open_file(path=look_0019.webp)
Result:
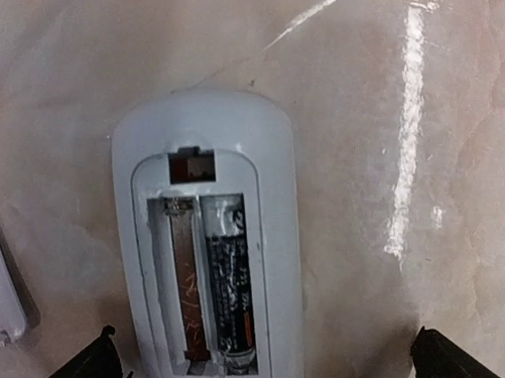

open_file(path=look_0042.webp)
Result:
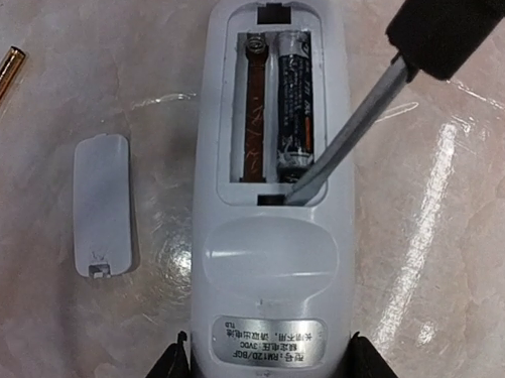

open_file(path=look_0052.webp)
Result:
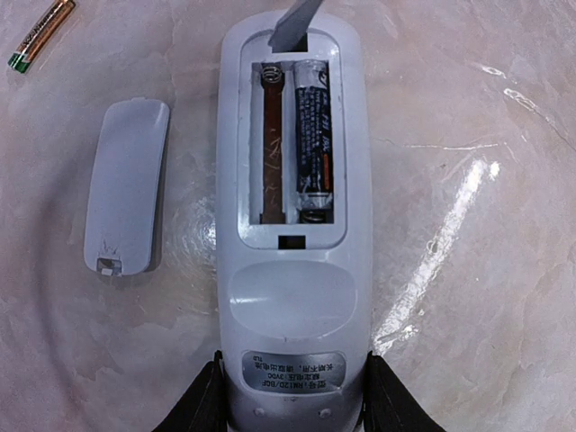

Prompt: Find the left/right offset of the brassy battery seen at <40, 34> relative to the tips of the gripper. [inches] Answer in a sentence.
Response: It's 4.6 inches to the left.

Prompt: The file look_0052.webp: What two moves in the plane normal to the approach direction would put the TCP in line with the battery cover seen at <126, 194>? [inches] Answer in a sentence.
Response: Move 2.2 inches to the left and 2.0 inches up to align with the battery cover seen at <126, 194>.

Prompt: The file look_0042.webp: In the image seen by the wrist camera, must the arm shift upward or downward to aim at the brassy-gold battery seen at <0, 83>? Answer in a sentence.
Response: I'd say up.

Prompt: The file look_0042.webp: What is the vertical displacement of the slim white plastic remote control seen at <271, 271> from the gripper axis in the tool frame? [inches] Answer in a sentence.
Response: Shift 1.2 inches up to line up.

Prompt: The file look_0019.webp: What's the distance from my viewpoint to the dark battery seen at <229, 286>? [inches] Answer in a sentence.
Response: I'd say 3.1 inches.

